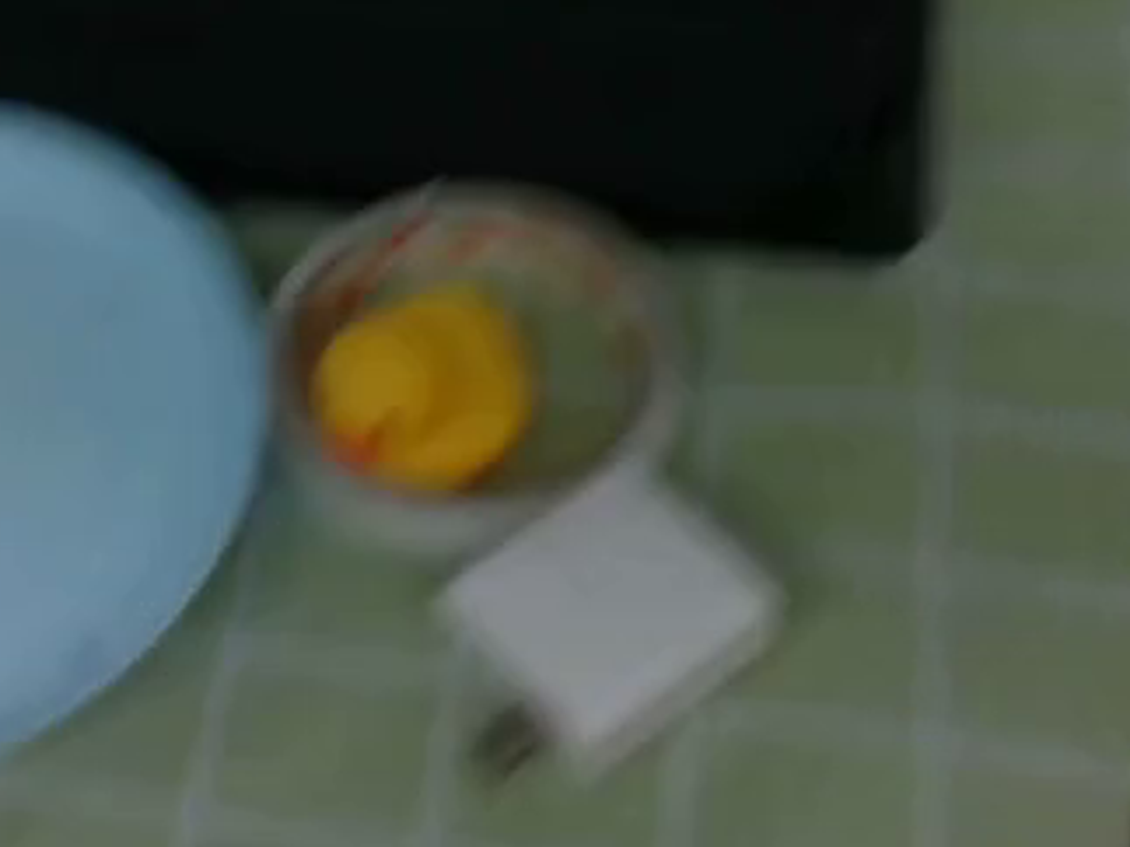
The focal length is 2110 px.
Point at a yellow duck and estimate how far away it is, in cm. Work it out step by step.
Pixel: (421, 390)
Edge pixels: (326, 438), (521, 352)
Size in the image = sqrt((521 - 326)**2 + (438 - 352)**2) = 213 px
True size ~ 4.6 cm
Distance = focal length * true size / size in the image = 2110 * 4.6 / 213 = 45.6 cm
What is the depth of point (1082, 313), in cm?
47.9
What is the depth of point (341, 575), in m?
0.46
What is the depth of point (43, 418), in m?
0.49
